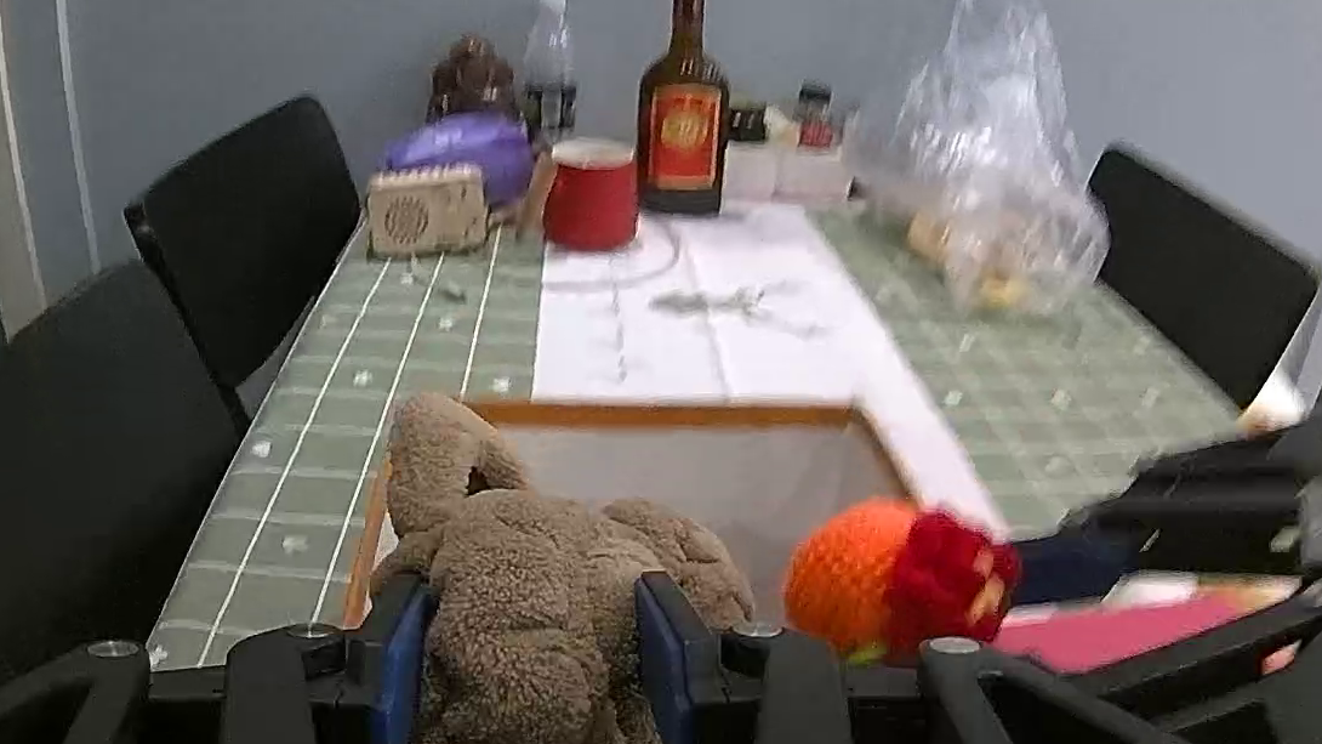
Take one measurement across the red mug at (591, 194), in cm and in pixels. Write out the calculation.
Real size: about 8.3 cm
Edges: (549, 190), (637, 199)
Apparent size = sqrt((637 - 549)^2 + (199 - 190)^2) = 88 px
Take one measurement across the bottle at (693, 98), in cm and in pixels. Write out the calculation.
Real size: about 9.1 cm
Edges: (639, 96), (728, 100)
Apparent size = sqrt((728 - 639)^2 + (100 - 96)^2) = 89 px
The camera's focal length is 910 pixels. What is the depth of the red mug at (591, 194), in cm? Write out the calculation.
Depth = focal length * real size / apparent size = 910 * 8.3 / 88 = 85.8 cm
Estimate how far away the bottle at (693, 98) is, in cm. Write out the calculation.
Depth = focal length * real size / apparent size = 910 * 9.1 / 89 = 93.0 cm
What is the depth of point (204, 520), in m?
0.491
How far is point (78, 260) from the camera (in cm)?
115.2
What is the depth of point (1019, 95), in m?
0.870
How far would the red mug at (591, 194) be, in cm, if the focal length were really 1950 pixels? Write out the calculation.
Depth = focal length * real size / apparent size = 1950 * 8.3 / 88 = 183.9 cm
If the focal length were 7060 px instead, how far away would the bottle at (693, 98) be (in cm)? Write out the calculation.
Depth = focal length * real size / apparent size = 7060 * 9.1 / 89 = 721.9 cm
